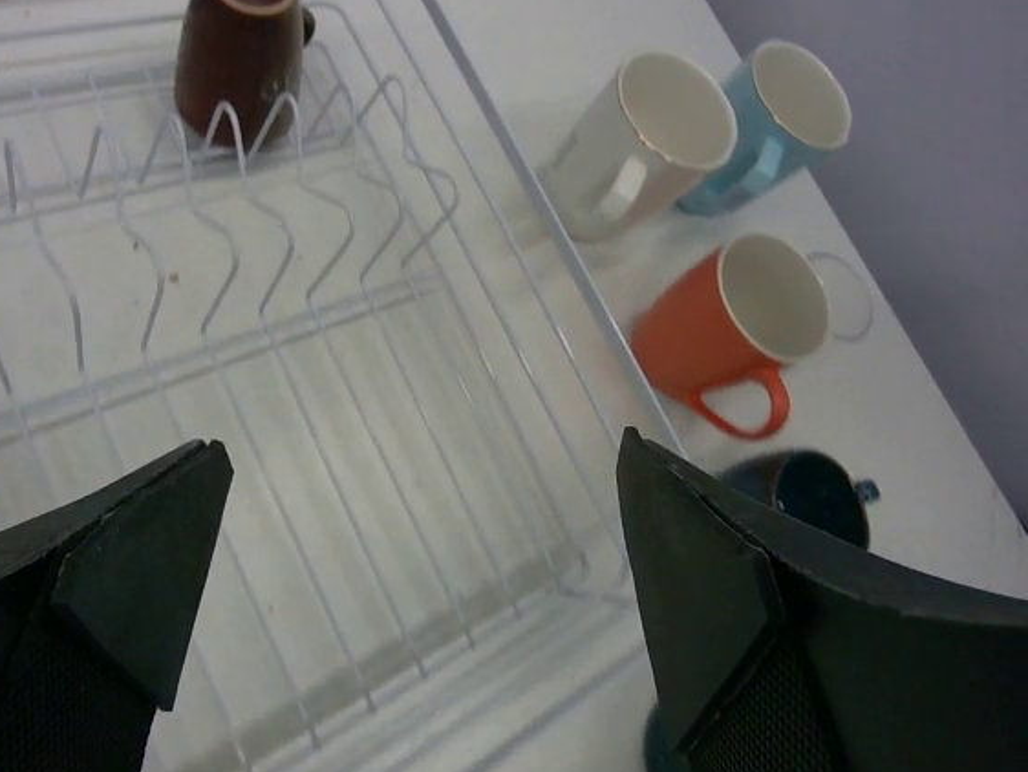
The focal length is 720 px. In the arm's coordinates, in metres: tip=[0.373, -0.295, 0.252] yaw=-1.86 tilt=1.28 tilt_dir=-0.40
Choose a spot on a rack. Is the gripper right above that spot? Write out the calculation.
Rack: pixel (99, 289)
Spot straight below the gripper: (265, 608)
Gap right in the image ~ -0.101 m
Gap up in the image ~ 0.154 m
Image right, in the arm's axes = (cos(yaw), sin(yaw)) = (cos(-1.86), sin(-1.86)) = (-0.285, -0.958)
Image up, in the arm's axes = (-sin(yaw), cos(yaw)) = (0.958, -0.285)
Move = gap right * image right + gap up * image up = -0.101 * (-0.285, -0.958) + 0.154 * (0.958, -0.285) = (0.176, 0.053) m
New position = tip + move = (0.373, -0.295) + (0.176, 0.053) = (0.549, -0.242) m
Length of the move = sqrt(0.176**2 + 0.053**2) = 0.184 m
Lined up (within 0.02 m)? 0.184 >= 0.02, so no
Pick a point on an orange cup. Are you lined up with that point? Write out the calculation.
Orange cup: pixel (769, 326)
Spot straight below the gripper: (265, 608)
Gap right in the image ~ 0.279 m
Gap up in the image ~ 0.167 m
Image right, in the arm's axes = (cos(yaw), sin(yaw)) = (cos(-1.86), sin(-1.86)) = (-0.285, -0.958)
Image up, in the arm's axes = (-sin(yaw), cos(yaw)) = (0.958, -0.285)
Move = gap right * image right + gap up * image up = 0.279 * (-0.285, -0.958) + 0.167 * (0.958, -0.285) = (0.080, -0.315) m
New position = tip + move = (0.373, -0.295) + (0.080, -0.315) = (0.453, -0.610) m
Length of the move = sqrt(0.080**2 + (-0.315)**2) = 0.325 m
Lined up (within 0.02 m)? 0.325 >= 0.02, so no
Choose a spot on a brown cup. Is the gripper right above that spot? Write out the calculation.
Brown cup: pixel (246, 24)
Spot straight below the gripper: (265, 608)
Gap right in the image ~ -0.049 m
Gap up in the image ~ 0.246 m
Image right, in the arm's axes = (cos(yaw), sin(yaw)) = (cos(-1.86), sin(-1.86)) = (-0.285, -0.958)
Image up, in the arm's axes = (-sin(yaw), cos(yaw)) = (0.958, -0.285)
Move = gap right * image right + gap up * image up = -0.049 * (-0.285, -0.958) + 0.246 * (0.958, -0.285) = (0.250, -0.023) m
New position = tip + move = (0.373, -0.295) + (0.250, -0.023) = (0.623, -0.318) m
Length of the move = sqrt(0.250**2 + (-0.023)**2) = 0.251 m
Lined up (within 0.02 m)? 0.251 >= 0.02, so no
